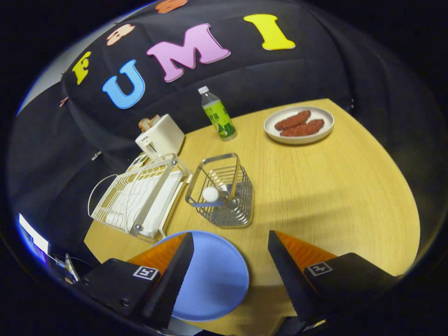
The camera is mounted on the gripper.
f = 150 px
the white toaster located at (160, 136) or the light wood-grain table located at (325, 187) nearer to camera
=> That would be the light wood-grain table.
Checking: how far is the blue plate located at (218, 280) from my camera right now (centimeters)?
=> 16 centimeters.
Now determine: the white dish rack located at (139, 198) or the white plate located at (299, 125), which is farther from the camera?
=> The white dish rack sits farther back.
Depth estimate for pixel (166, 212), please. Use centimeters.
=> I'd say 32 centimeters.
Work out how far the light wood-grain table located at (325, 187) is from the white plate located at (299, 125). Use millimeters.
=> About 227 millimeters.
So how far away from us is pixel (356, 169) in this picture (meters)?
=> I'd say 0.20 meters.
